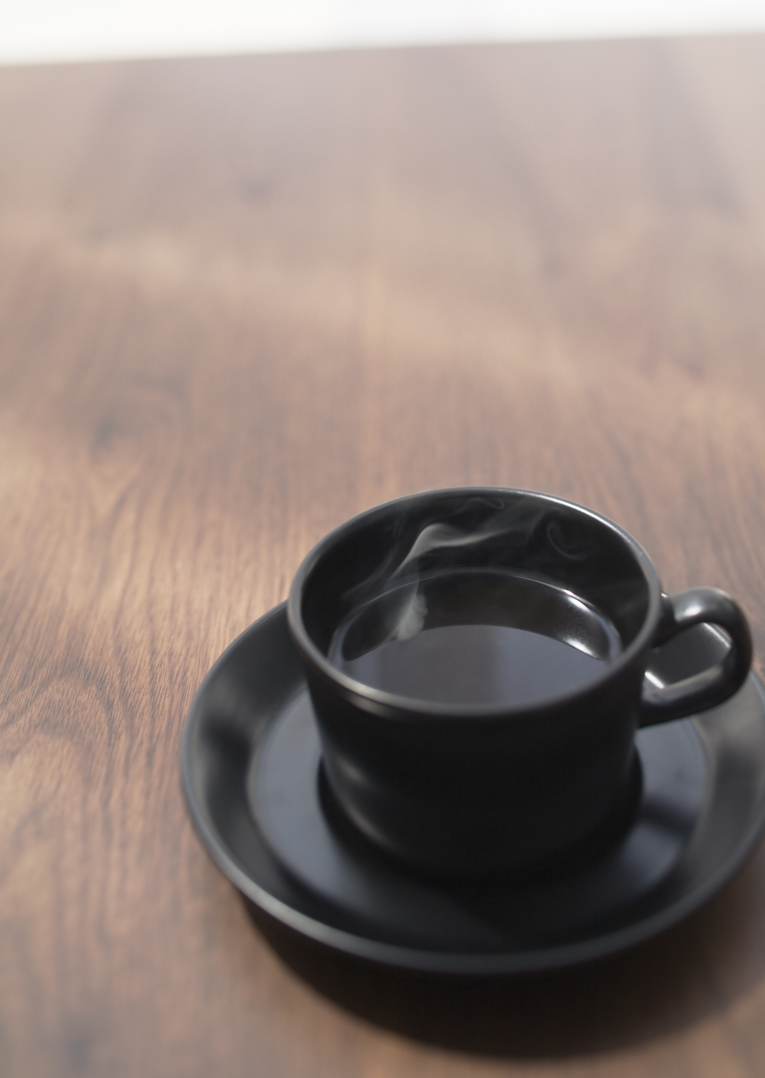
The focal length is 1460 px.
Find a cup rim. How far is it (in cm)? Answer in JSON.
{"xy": [464, 709], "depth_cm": 29.0}
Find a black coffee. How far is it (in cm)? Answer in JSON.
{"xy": [475, 640], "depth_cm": 34.7}
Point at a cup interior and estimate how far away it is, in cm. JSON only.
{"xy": [480, 576], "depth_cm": 37.3}
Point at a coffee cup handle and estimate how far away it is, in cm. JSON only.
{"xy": [710, 677], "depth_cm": 32.1}
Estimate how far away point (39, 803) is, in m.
0.363
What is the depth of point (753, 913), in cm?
31.8
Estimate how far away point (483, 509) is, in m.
0.358
